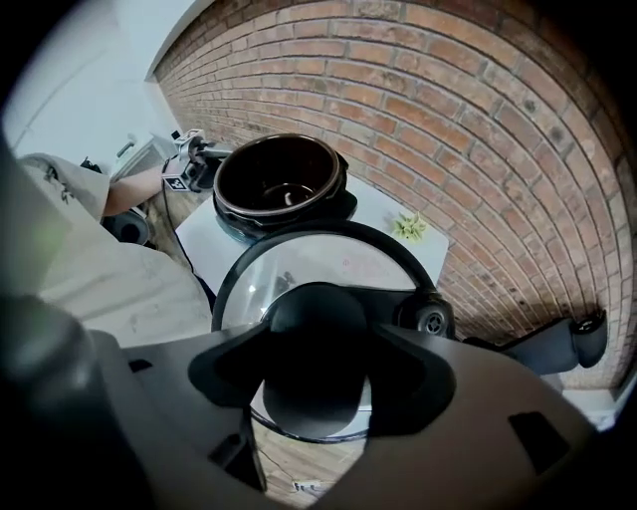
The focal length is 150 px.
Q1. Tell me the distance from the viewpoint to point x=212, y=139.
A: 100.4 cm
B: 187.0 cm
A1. A

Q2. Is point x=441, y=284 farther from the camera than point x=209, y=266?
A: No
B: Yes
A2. B

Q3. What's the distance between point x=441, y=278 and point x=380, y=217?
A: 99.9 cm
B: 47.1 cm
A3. B

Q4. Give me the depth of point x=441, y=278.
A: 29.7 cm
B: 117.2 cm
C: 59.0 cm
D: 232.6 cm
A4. C

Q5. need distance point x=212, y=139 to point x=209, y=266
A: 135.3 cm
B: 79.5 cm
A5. A

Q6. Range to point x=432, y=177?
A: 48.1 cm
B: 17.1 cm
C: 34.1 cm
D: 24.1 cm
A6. C

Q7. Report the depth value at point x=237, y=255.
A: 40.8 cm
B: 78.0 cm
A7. A

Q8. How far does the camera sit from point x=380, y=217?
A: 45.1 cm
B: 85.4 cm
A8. A

